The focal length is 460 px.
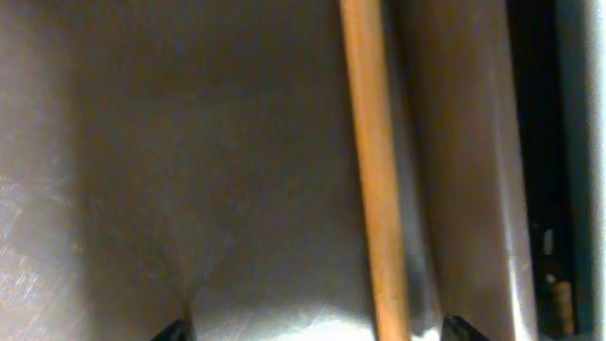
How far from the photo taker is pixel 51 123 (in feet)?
0.288

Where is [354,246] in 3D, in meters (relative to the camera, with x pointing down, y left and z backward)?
(0.016, -0.011, -0.097)

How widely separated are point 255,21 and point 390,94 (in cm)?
3.0

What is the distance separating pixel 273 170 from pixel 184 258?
2.6cm

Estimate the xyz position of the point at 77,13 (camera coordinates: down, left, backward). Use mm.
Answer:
(-29, 41, -85)

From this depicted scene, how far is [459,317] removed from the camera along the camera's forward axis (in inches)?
3.50

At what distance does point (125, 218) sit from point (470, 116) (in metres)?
0.070

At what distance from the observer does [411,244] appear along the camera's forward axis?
0.319 feet

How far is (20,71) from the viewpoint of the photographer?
0.086m

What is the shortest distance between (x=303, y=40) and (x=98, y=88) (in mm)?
40

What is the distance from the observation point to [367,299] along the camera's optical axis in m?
0.099

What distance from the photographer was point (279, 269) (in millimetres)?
96

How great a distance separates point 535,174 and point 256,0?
6.8cm

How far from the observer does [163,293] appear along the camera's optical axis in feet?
0.312

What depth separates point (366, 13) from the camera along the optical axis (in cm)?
8.7

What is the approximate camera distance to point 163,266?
0.094 m

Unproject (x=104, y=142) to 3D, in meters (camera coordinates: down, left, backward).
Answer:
(-0.005, 0.038, -0.089)

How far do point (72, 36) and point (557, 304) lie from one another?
0.117 m
